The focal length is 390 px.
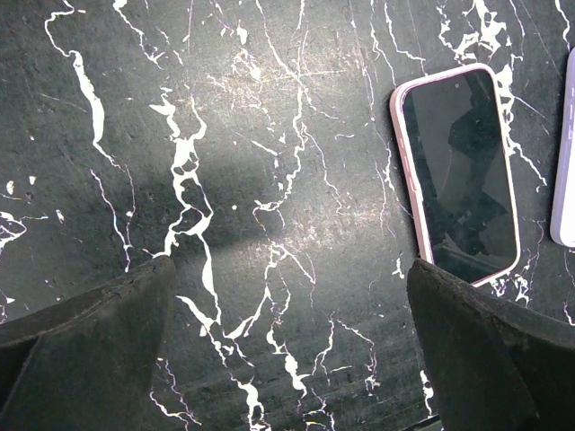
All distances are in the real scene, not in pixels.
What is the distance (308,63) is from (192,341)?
0.623ft

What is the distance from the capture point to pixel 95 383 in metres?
0.092

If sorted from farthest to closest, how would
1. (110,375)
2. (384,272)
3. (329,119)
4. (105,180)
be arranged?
1. (384,272)
2. (329,119)
3. (105,180)
4. (110,375)

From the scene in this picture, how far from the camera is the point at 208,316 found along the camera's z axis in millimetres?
251

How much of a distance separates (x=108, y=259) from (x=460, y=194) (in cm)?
23.0

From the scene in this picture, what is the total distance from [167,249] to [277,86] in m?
0.119

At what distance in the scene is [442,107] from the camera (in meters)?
0.247

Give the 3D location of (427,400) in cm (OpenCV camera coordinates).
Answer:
(11.0, 14.6, 30.0)

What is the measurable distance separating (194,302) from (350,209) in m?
0.118

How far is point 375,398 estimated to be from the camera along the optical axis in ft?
0.949

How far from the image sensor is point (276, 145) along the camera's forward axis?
24.2 centimetres

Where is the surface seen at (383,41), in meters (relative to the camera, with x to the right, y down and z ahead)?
(0.061, -0.110, 0.245)

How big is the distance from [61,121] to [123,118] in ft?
0.105

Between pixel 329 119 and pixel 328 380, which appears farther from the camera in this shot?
pixel 328 380

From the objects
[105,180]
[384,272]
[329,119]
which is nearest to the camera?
[105,180]

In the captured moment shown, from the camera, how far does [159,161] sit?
0.229 m

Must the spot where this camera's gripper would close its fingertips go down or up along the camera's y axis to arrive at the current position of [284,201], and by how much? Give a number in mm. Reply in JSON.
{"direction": "up", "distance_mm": 28}

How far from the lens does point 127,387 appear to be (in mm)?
109

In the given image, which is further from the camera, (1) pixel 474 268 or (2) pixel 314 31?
(1) pixel 474 268

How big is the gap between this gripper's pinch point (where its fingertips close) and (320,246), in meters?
0.112

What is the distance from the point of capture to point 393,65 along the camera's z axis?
0.249m

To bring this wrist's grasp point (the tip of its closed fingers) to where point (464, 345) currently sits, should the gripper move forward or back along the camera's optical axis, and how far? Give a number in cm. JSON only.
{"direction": "back", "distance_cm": 5.1}

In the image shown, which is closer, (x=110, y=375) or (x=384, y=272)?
(x=110, y=375)

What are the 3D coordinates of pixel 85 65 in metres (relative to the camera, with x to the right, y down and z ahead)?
(-0.109, -0.082, 0.212)

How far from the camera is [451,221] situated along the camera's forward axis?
0.868 feet

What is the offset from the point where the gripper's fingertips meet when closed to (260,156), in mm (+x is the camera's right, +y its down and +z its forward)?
(-17, -55, 91)

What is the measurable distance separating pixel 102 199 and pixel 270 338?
13.8cm
